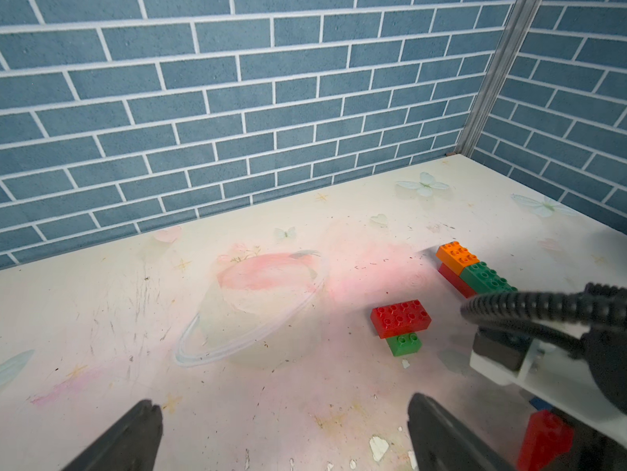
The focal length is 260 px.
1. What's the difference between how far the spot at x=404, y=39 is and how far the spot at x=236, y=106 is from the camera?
about 8.8 centimeters
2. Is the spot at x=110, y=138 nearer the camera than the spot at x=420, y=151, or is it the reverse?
the spot at x=110, y=138
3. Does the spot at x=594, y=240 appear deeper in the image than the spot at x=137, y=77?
yes
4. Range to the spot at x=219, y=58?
about 41.9 centimeters
